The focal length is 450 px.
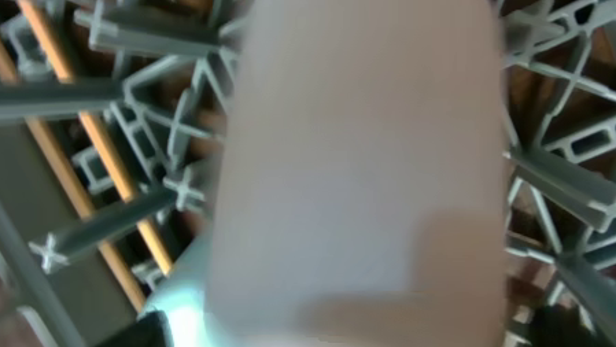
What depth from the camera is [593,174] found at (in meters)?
0.127

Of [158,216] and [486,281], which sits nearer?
[486,281]

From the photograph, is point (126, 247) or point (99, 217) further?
point (126, 247)

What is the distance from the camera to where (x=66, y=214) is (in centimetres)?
21.9

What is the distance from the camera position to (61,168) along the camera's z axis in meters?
0.219

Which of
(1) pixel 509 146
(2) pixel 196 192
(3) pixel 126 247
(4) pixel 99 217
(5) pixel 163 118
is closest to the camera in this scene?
(2) pixel 196 192

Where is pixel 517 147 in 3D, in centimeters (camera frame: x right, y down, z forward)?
(9.0, -1.1, 18.5)

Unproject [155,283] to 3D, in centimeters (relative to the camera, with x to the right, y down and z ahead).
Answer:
(-7.7, 5.6, 22.9)

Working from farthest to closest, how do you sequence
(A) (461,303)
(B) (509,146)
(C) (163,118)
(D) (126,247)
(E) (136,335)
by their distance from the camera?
(D) (126,247), (C) (163,118), (B) (509,146), (E) (136,335), (A) (461,303)

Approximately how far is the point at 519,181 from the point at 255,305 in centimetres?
15.8

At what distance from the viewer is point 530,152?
7.00 inches

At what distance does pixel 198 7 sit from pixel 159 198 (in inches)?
3.55

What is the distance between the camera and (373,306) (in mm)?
62

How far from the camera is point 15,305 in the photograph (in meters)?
0.182

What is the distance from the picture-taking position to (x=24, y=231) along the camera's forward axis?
197 mm

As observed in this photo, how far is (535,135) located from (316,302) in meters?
0.156

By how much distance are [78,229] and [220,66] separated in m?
0.090

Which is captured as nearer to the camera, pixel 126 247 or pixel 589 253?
pixel 589 253

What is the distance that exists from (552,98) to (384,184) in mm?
149

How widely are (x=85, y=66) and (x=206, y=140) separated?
2.80 inches

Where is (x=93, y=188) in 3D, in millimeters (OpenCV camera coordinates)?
(-105, 8, 226)

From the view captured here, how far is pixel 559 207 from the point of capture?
0.628 ft

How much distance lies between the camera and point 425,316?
0.061 metres
